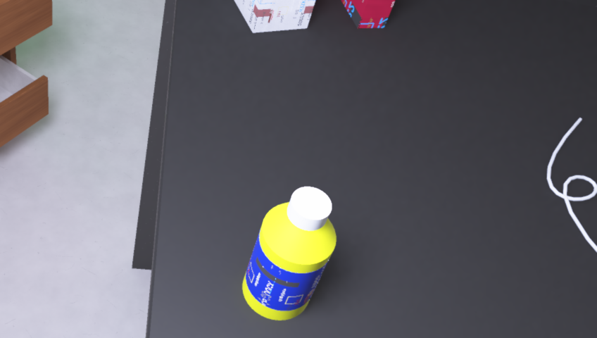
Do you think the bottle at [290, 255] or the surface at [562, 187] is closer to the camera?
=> The bottle at [290, 255], I think.
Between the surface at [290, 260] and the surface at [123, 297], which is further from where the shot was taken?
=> The surface at [123, 297] is the farther one.
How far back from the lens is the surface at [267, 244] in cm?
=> The camera is 52.5 centimetres from the surface at [267, 244].
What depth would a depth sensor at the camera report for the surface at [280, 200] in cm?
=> Roughly 66.3 centimetres from the viewpoint.
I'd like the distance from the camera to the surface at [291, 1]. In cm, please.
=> Roughly 80.5 centimetres.
